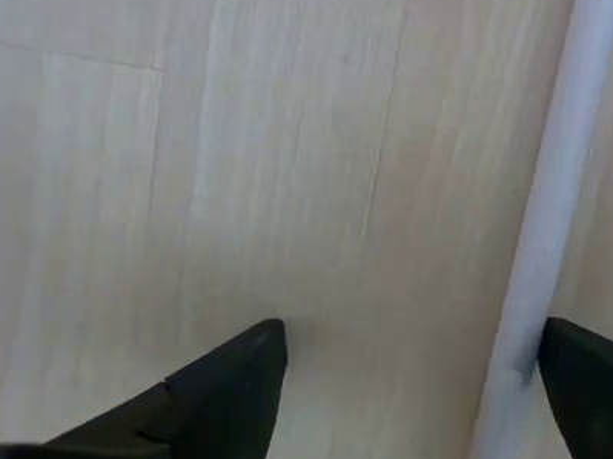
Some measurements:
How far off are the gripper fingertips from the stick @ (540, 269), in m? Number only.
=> 0.033
